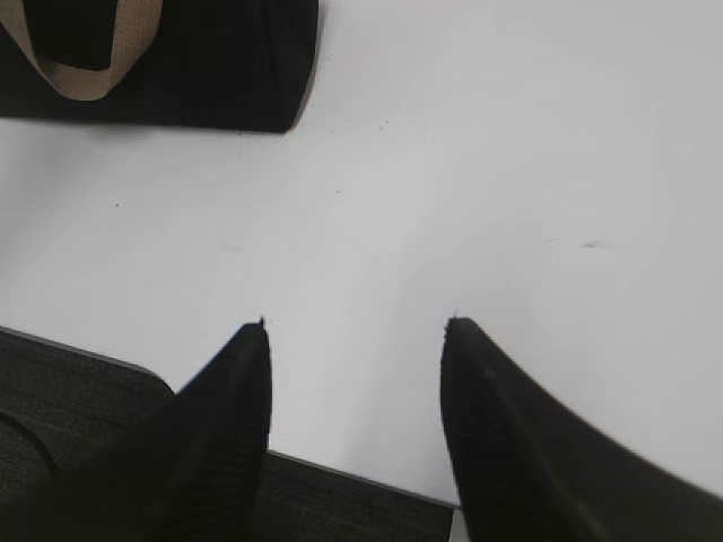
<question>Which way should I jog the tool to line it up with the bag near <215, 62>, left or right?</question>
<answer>left</answer>
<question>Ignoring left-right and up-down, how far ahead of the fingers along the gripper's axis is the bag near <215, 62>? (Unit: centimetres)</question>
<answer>28.6 centimetres</answer>
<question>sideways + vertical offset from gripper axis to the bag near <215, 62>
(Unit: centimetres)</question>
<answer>left: 8.8 centimetres, then up: 3.4 centimetres</answer>
